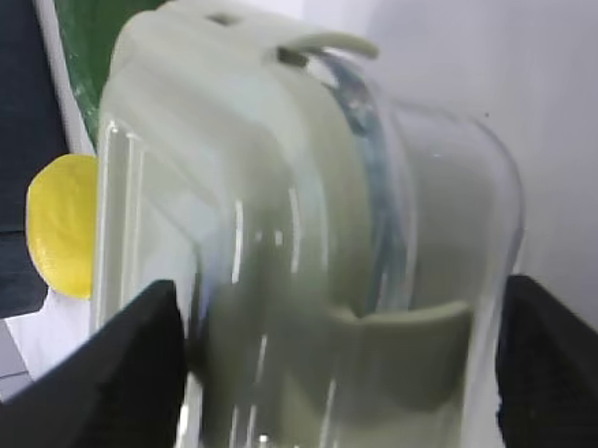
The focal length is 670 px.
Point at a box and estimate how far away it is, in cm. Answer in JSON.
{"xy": [340, 302], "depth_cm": 8.8}
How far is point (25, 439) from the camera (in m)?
0.073
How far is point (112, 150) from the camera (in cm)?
14.1
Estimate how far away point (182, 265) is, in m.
0.114
